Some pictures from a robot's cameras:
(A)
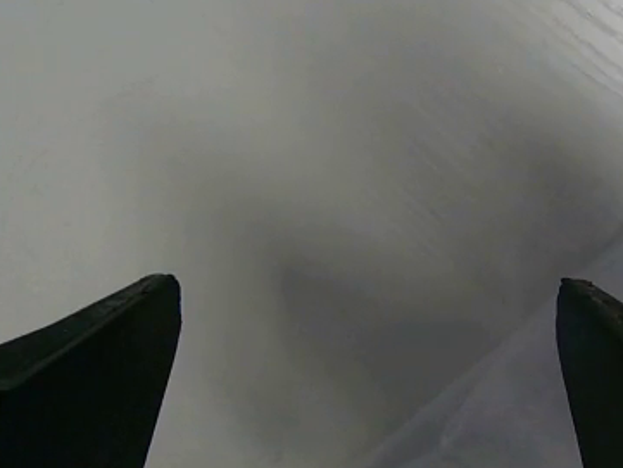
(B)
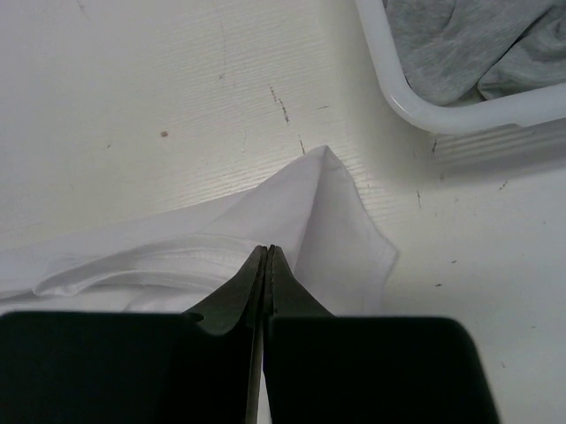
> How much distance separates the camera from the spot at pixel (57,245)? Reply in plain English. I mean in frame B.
The spot at pixel (57,245) has a depth from the camera of 12.5 in.
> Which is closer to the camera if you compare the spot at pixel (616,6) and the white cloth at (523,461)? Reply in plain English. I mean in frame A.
The nearer to the camera, of the spot at pixel (616,6) and the white cloth at (523,461), is the spot at pixel (616,6).
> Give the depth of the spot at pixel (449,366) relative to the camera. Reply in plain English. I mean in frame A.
The image puts the spot at pixel (449,366) at a depth of 8.1 in.
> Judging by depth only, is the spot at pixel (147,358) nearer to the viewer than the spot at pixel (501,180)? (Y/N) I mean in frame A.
Y.
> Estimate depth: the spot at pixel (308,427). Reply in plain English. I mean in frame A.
From the lens, the spot at pixel (308,427) is about 9.1 in away.
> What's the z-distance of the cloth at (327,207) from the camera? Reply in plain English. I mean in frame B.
The cloth at (327,207) is at a depth of 11.3 in.
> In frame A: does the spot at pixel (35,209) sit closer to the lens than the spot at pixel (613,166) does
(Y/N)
N.
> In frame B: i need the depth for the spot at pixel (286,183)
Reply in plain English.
The distance from the camera to the spot at pixel (286,183) is 11.5 in.
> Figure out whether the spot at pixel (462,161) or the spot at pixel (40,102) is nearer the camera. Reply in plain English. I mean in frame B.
The nearer to the camera, of the spot at pixel (40,102) and the spot at pixel (462,161), is the spot at pixel (462,161).
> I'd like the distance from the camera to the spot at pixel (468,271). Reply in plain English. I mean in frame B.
The spot at pixel (468,271) is at a depth of 10.5 in.
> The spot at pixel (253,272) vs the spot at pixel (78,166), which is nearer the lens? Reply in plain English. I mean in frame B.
In the depth comparison of the spot at pixel (253,272) and the spot at pixel (78,166), the closer one is the spot at pixel (253,272).
